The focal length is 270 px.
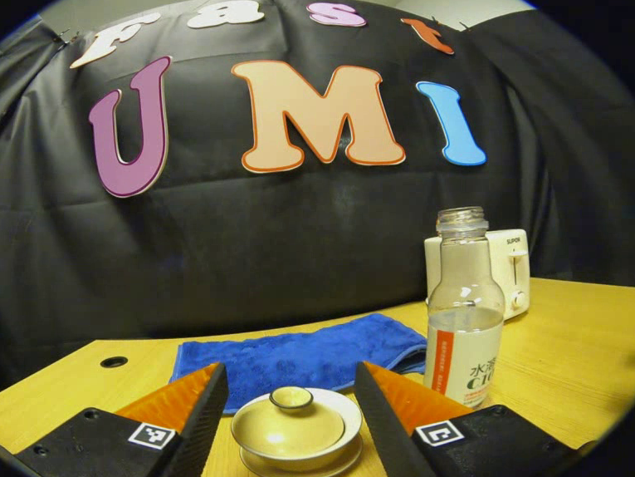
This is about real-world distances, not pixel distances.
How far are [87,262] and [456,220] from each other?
1.987 ft

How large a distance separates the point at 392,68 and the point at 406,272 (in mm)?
562

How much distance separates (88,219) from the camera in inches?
15.50

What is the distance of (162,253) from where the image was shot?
43.6 cm

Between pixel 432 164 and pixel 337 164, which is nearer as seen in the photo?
pixel 337 164

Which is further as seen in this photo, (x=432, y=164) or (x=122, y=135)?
(x=432, y=164)

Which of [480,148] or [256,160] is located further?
[480,148]

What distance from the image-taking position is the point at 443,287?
0.172 meters

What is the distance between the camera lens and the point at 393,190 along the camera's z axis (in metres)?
0.513

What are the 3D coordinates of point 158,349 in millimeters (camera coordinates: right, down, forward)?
(-285, 225, 386)

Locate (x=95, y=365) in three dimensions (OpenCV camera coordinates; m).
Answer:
(-0.364, 0.232, 0.279)

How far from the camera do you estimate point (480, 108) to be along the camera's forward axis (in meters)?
0.586

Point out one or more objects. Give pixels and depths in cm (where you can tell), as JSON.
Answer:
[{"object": "water bottle", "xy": [464, 310]}, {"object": "teacup", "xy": [296, 435], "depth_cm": 10.9}, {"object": "lid", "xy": [290, 399], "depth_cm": 13.0}]

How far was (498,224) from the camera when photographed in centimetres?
57.5

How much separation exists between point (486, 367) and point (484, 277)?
7.4 centimetres

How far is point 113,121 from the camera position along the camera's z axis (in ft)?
1.219

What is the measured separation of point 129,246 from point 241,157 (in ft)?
0.940

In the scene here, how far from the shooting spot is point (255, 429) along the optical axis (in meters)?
0.111
